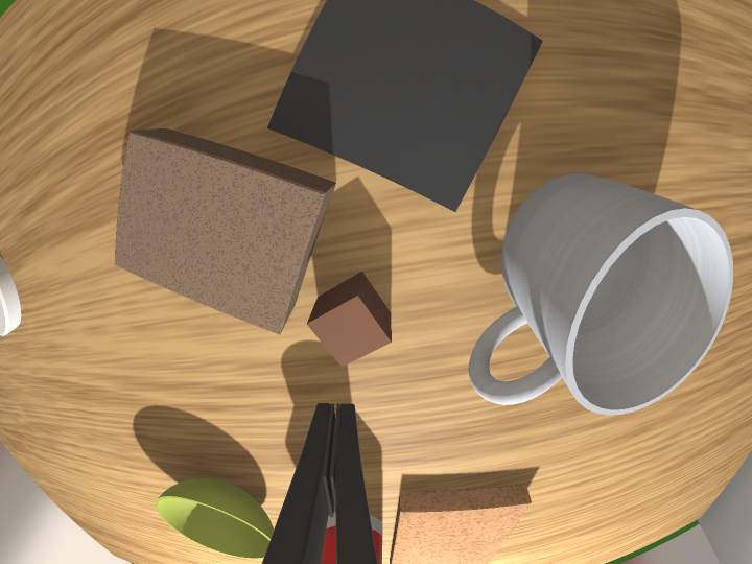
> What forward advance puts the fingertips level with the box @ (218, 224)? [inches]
It's 2.6 inches.
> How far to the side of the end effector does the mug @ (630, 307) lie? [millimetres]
Roughly 157 millimetres right for the mug @ (630, 307).
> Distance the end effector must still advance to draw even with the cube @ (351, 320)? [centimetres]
About 6.7 centimetres, forward only.
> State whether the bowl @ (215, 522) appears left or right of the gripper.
Left, as far as I can tell.
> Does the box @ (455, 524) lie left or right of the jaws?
It's right for the box @ (455, 524).
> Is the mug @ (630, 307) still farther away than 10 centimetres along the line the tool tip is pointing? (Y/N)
N
